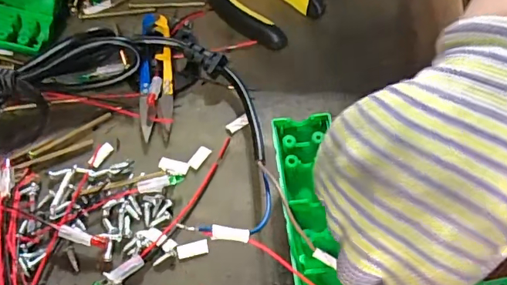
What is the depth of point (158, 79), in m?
0.306
